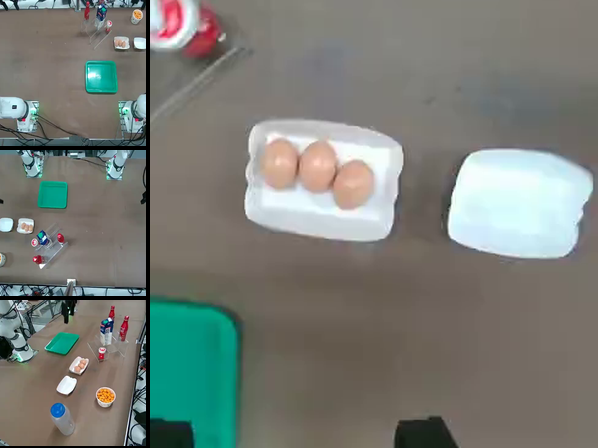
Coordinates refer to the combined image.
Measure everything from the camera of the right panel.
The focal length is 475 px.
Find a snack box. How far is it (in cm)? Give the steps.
Pixel: (519, 203)
Edges: (451, 188), (582, 216)
Apparent size = sqrt((582 - 451)**2 + (216 - 188)**2) = 134 px
True size ~ 15.7 cm
Distance from the camera = focal length * true size / apparent size = 475 * 15.7 / 134 = 55.7 cm
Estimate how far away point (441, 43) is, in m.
0.506
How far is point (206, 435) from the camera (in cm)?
69.4
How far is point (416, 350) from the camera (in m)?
0.632
